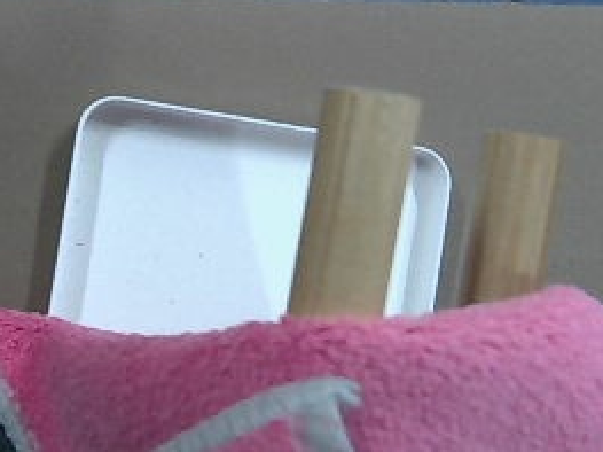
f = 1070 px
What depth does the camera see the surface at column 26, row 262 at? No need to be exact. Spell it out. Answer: twenty-eight centimetres
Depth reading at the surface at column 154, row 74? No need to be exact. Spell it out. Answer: twenty-nine centimetres
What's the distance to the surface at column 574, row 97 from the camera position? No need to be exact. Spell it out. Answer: thirty-three centimetres
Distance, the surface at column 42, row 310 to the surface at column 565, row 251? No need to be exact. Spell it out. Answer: sixteen centimetres
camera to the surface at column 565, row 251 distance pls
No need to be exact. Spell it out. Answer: thirty-three centimetres
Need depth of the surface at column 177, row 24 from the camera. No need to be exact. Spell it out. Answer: twenty-nine centimetres
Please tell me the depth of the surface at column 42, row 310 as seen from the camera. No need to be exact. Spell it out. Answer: twenty-nine centimetres
